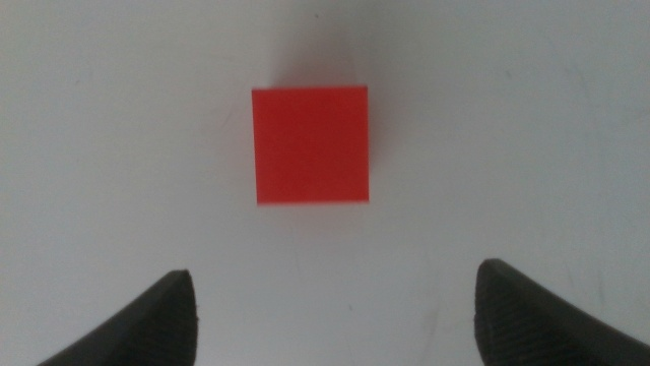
> At which pixel can you see the red cube, and how far away, in inches? Answer in JSON.
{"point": [312, 144], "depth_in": 7}
